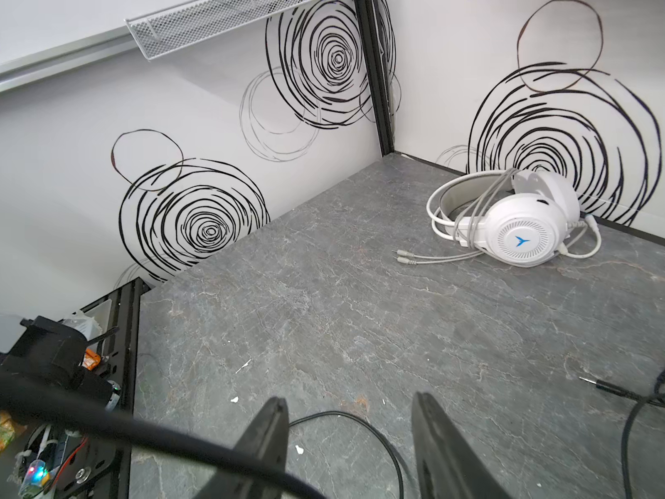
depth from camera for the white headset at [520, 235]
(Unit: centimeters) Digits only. 35.3
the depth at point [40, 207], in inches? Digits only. 21.9
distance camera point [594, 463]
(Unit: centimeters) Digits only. 22.8
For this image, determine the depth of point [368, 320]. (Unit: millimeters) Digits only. 404
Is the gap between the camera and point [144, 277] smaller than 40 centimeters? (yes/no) no
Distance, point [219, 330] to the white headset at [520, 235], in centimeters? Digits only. 47.7
